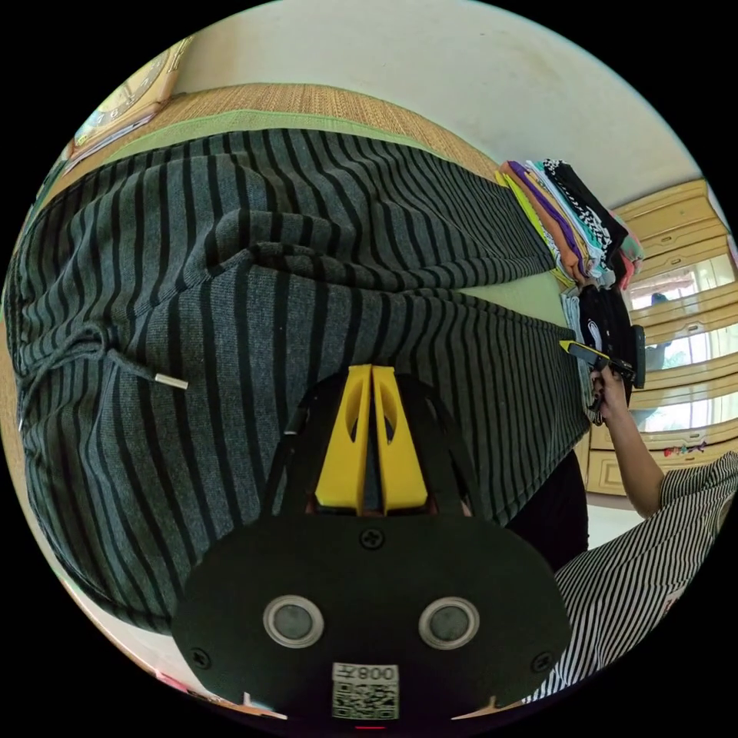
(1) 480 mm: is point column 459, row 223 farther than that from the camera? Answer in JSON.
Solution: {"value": false}
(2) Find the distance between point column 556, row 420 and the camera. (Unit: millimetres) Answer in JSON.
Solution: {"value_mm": 376}
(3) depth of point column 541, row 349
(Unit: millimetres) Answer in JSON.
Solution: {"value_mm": 387}
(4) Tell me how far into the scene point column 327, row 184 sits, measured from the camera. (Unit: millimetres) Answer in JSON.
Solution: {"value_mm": 201}
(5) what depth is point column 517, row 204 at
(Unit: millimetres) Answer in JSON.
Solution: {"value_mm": 506}
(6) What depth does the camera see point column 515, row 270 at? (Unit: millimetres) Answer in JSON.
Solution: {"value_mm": 374}
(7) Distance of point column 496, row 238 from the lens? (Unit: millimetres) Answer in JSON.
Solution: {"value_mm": 379}
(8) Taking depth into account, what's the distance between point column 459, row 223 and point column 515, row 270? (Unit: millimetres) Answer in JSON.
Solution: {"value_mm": 167}
